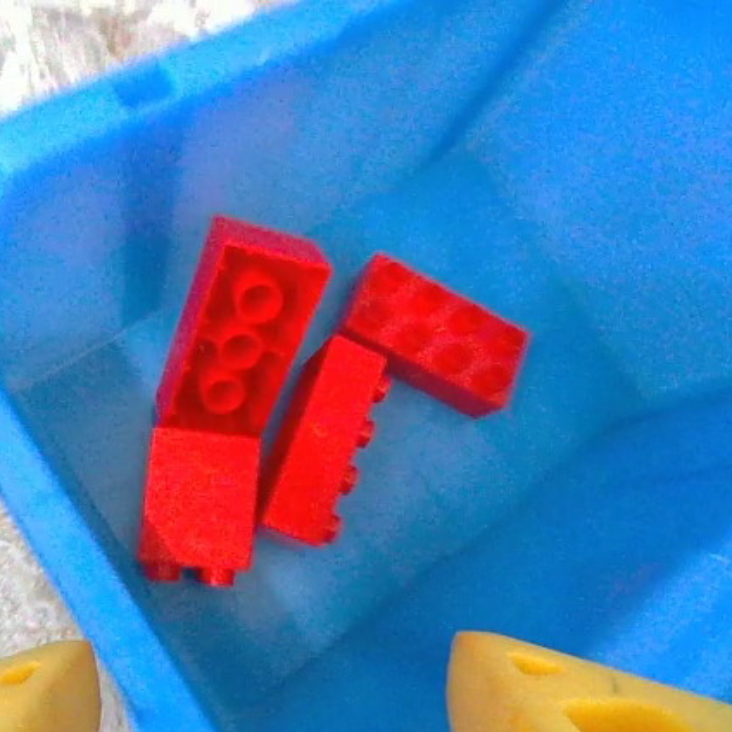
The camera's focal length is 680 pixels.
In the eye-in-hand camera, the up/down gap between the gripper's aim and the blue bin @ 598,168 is 5 centimeters up.
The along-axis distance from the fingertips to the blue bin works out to 18 centimeters.
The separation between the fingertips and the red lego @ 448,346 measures 16 centimeters.
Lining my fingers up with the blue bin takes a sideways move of 11 centimeters right.
